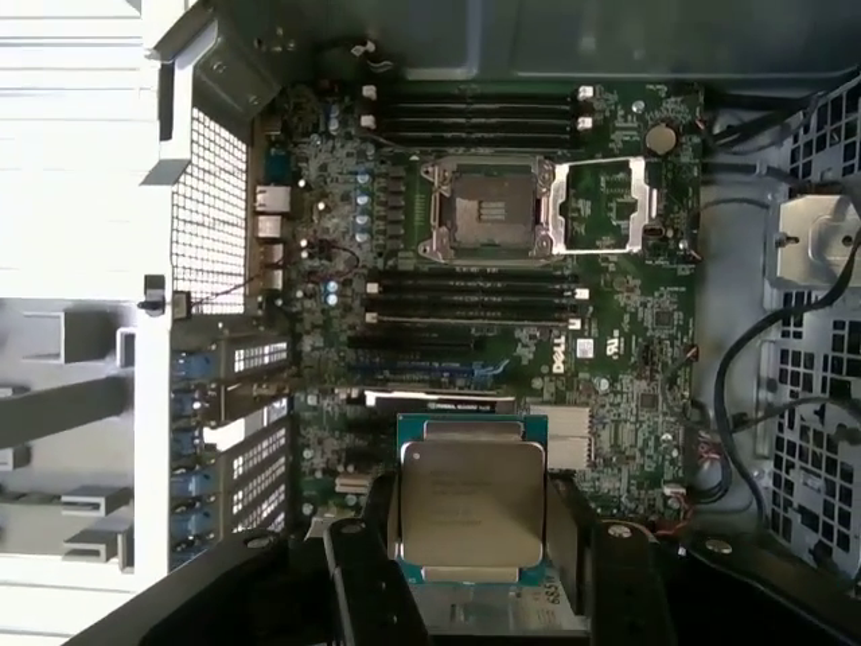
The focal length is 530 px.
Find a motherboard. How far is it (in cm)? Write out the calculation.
Location: (489, 255)
Opposite edges: (265, 302), (693, 302)
Apparent span = 693 - 265 = 428 px
True span: about 30.3 cm
Depth = focal length * true span / apparent span = 530 * 30.3 / 428 = 37.5 cm
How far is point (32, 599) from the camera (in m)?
0.440
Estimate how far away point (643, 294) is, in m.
0.375
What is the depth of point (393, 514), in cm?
14.1
